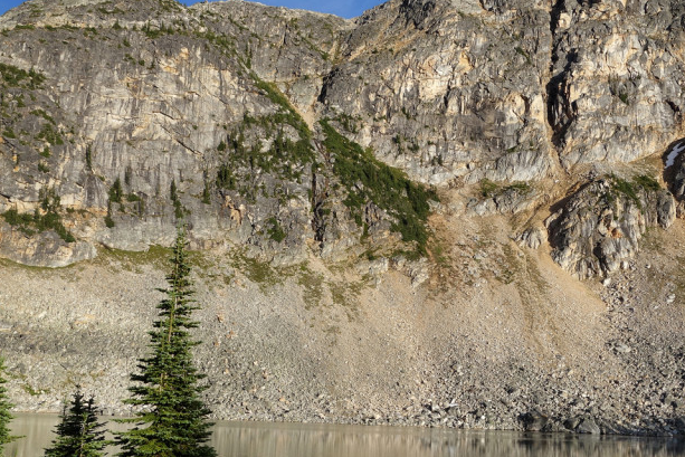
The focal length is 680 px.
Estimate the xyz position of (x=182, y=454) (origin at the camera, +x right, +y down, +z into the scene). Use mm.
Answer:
(-5289, 7524, 22294)

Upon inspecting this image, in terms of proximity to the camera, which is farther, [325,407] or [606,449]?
[325,407]

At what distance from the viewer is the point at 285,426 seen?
65.6 meters

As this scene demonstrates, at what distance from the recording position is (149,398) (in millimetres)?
22027

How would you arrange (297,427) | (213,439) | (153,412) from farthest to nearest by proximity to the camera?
(297,427)
(213,439)
(153,412)

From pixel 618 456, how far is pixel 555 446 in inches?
251

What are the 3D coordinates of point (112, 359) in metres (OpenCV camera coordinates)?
(-25.69, 14.75, 75.99)

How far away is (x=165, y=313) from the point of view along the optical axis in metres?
24.2

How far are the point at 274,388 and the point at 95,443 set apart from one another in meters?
57.9

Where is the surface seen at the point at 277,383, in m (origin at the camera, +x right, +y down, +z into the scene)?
(-7.31, 17.75, 76.29)

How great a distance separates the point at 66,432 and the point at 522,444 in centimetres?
4516

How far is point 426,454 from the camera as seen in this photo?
48.4 metres

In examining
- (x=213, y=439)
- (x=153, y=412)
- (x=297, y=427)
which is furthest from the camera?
(x=297, y=427)

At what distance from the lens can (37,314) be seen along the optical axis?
264 ft

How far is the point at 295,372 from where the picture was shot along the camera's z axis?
78949mm

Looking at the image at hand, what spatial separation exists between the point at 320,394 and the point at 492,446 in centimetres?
2600

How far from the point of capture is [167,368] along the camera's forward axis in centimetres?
2307

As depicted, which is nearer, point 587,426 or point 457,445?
point 457,445

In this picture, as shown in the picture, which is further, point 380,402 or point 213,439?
point 380,402

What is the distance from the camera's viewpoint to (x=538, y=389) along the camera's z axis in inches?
3072

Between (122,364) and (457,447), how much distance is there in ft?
131

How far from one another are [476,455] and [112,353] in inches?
1798

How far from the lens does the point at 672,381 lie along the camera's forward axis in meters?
76.8
